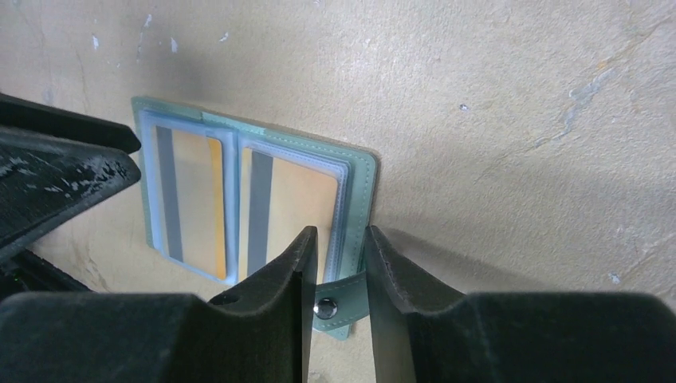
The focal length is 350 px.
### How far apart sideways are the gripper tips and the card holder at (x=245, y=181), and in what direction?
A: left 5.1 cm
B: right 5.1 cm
A: left 5.1 cm

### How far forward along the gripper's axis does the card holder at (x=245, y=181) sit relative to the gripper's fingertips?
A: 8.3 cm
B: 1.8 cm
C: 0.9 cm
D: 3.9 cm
D: 3.9 cm

